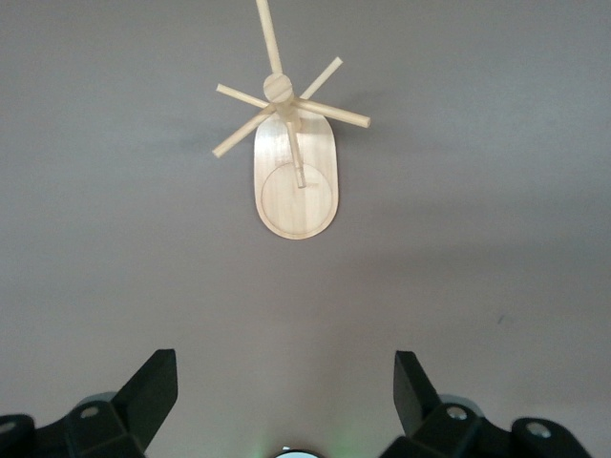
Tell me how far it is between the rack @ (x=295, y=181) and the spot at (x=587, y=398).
67.7 centimeters

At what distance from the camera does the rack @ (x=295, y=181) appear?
60.9 centimeters

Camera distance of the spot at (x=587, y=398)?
68.9 centimeters

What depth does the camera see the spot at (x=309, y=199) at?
61.6 centimeters

